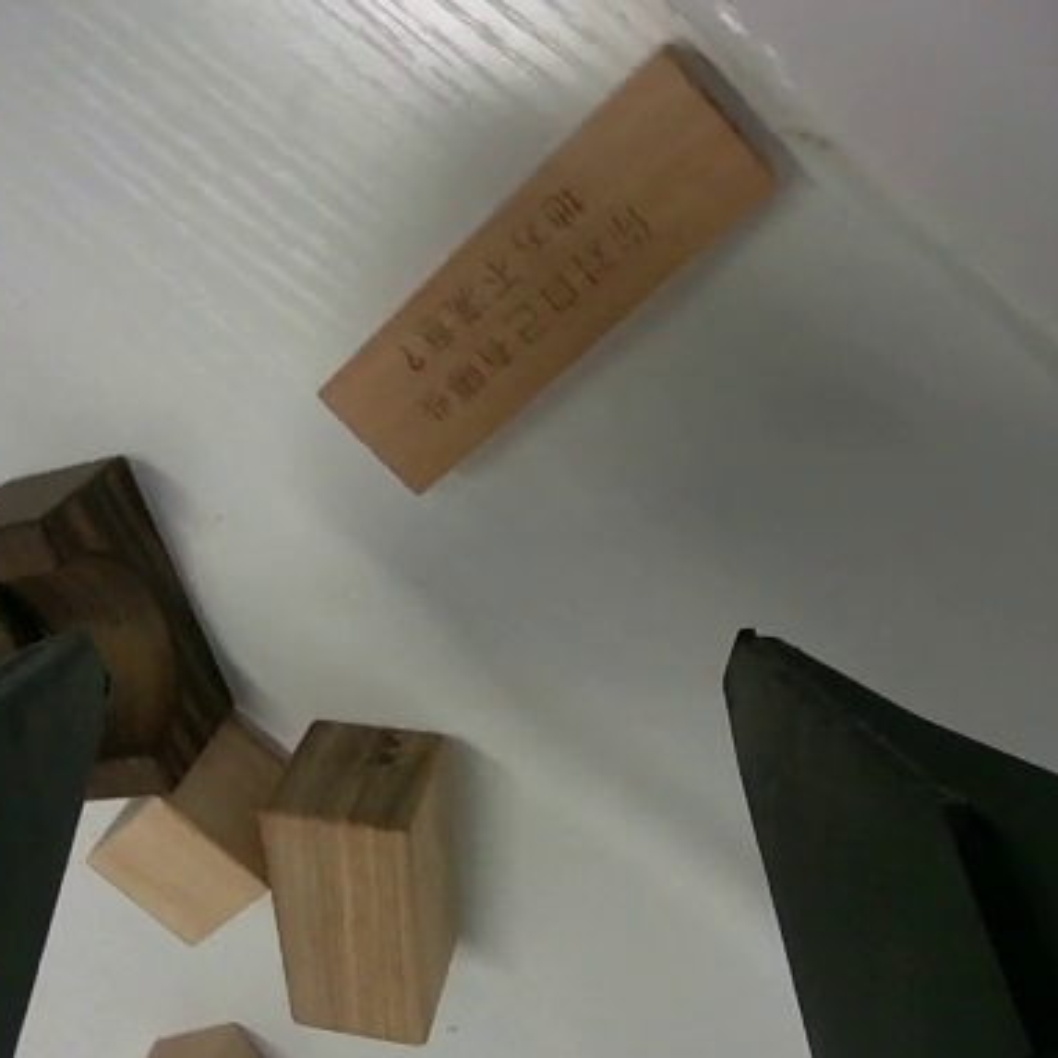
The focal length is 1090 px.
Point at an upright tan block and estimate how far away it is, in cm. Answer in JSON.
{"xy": [361, 879], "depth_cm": 20.3}
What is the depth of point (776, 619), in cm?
19.0
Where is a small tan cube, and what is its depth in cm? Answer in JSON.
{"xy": [189, 829], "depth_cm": 20.7}
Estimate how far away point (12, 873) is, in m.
0.122
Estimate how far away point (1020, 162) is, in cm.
14.6
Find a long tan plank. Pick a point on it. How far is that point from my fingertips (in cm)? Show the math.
Where the fingertips would meet: pixel (409, 668), depth ≈ 14.9 cm
Long tan plank: pixel (555, 270), depth ≈ 15.9 cm
Forward = object depth - fingertip depth = 15.9 - 14.9 = 1.0 cm
Right of the fingertips ≈ 2.1 cm
Down from the fingertips ≈ -5.7 cm
Distance = sqrt(forward^2 + right^2 + down^2) = sqrt(1.0^2 + 2.1^2 + (-5.7)^2) = 6.2 cm
